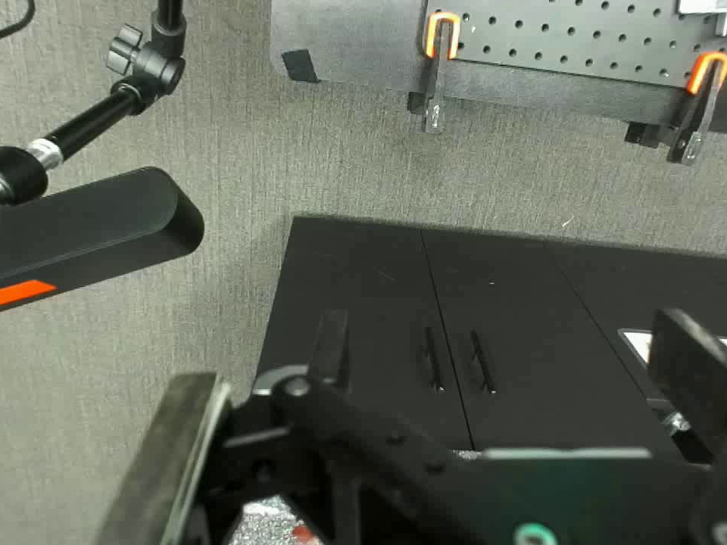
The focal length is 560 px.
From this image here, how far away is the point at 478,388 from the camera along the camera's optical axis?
2.832ft

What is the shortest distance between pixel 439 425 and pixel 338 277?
0.432 metres

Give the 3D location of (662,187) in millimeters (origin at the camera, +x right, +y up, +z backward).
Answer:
(803, 230, -1439)

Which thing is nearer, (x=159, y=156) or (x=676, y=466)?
(x=676, y=466)

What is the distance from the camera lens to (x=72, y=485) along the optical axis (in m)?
1.953

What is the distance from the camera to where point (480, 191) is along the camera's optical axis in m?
1.441

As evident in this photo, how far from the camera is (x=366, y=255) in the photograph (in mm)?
1236

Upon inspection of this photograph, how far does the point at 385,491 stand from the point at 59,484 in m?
2.232

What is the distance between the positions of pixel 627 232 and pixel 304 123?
92.4 cm

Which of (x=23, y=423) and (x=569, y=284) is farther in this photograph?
(x=23, y=423)

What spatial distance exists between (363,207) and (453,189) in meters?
0.238

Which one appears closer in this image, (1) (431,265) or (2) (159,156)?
(1) (431,265)

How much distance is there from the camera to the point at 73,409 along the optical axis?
5.851 ft

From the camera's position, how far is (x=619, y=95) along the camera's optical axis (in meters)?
0.567

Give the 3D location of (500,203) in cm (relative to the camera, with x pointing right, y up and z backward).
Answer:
(36.5, 18.3, -145.8)

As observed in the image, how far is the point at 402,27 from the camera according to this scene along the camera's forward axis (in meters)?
0.563

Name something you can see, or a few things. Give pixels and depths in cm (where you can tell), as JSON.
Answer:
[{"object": "black bar", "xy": [71, 235]}, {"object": "perforated plate", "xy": [528, 40], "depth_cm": 55.0}]

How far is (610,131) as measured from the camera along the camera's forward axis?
1.364 meters
